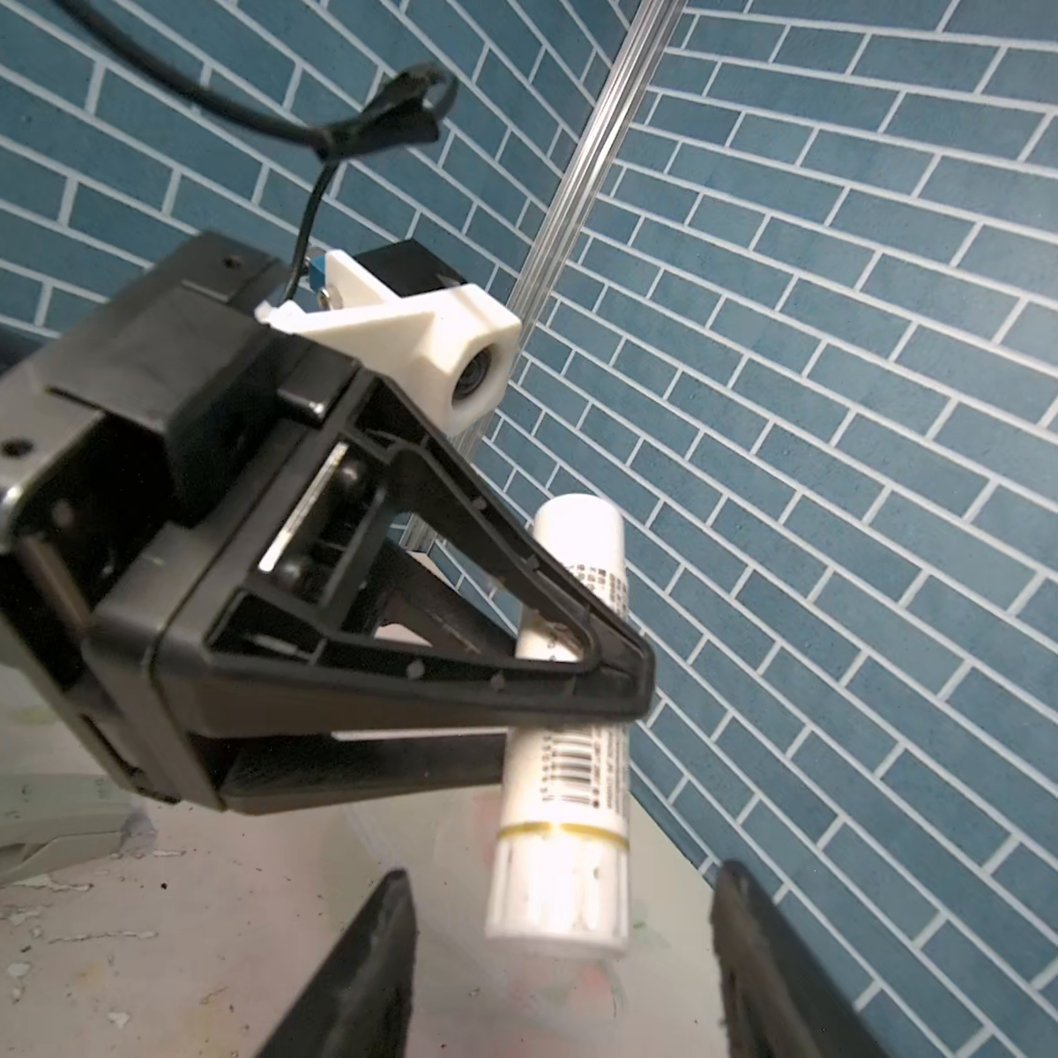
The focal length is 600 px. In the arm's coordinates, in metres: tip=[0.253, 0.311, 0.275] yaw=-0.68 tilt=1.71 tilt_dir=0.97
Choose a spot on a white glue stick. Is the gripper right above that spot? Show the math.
White glue stick: pixel (562, 850)
Where the gripper would land: (543, 904)
Error right in the picture ≈ 0.001 m
Error up in the picture ≈ 0.007 m
Picture right, in the arm's axes = (cos(yaw), sin(yaw)) = (cos(-0.68), sin(-0.68)) = (0.778, -0.629)
Picture up, in the arm's axes = (-sin(yaw), cos(yaw)) = (0.629, 0.778)
Move = error right · picture right + error up · picture up = 0.001 · (0.778, -0.629) + 0.007 · (0.629, 0.778) = (0.005, 0.005) m
Target = tip + move = (0.253, 0.311) + (0.005, 0.005) = (0.258, 0.316) m
Length of the move = √(0.005² + 0.005²) = 0.007 m
Lined up (within 0.02 m)? 0.007 < 0.02, so yes
